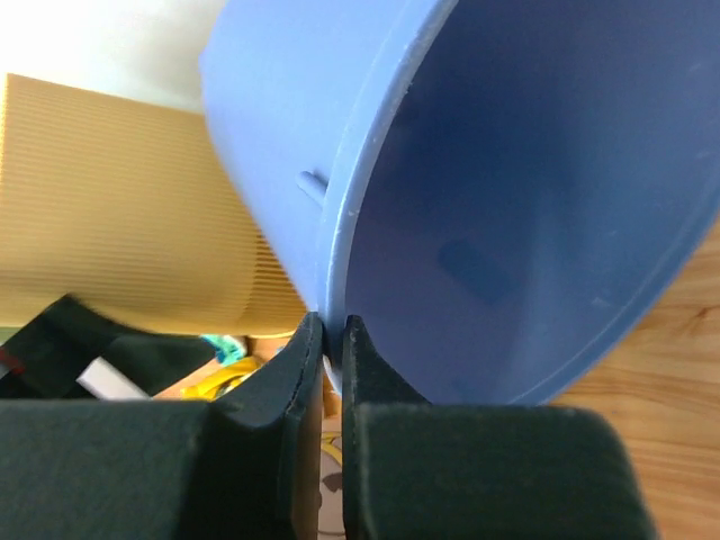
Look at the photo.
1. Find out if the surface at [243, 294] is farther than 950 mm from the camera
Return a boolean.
False
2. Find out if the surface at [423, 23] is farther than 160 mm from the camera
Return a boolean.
False
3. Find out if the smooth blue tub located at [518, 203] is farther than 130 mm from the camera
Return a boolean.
True
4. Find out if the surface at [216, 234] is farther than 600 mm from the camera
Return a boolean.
False
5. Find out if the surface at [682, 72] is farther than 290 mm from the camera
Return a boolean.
False
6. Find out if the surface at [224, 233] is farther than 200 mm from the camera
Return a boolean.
True
